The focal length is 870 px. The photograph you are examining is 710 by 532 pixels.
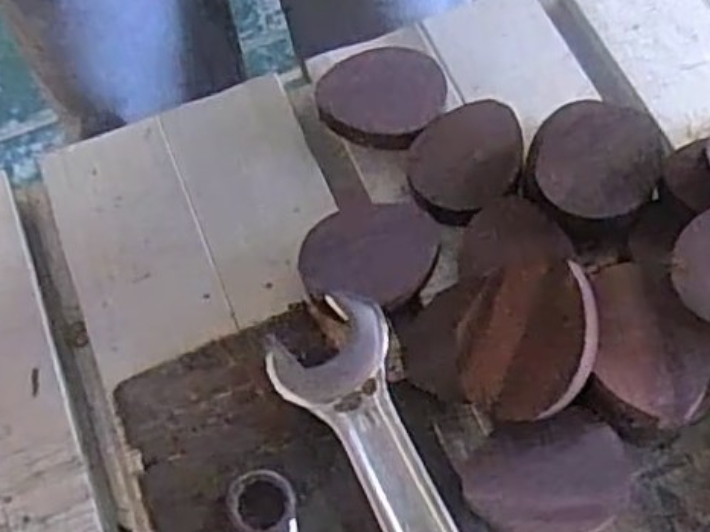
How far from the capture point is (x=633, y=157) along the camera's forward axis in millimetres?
266

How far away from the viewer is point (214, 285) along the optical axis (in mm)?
283

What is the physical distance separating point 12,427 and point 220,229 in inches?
3.46

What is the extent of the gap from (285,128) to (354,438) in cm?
12.0

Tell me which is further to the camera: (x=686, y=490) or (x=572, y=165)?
(x=572, y=165)

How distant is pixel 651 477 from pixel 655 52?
0.512 ft

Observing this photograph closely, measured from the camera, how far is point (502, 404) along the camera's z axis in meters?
0.228

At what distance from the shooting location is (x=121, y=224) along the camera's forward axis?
29.9 cm

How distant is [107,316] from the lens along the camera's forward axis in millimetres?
282

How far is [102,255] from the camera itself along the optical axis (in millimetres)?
293

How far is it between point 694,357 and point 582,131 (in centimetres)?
8.8

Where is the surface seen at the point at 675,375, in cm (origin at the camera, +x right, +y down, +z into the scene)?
(8.3, 2.9, 22.0)

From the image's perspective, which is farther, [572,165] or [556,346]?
[572,165]

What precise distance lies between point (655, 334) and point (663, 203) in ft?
0.165

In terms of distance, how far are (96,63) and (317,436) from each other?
1.444 feet

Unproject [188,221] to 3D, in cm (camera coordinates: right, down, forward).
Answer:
(-5.5, -1.4, 29.7)

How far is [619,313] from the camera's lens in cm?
22.9

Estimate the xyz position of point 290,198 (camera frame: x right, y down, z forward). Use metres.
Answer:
(-0.021, -0.022, 0.296)

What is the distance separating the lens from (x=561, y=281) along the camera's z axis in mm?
224

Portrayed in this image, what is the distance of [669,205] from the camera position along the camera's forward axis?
25.6 centimetres
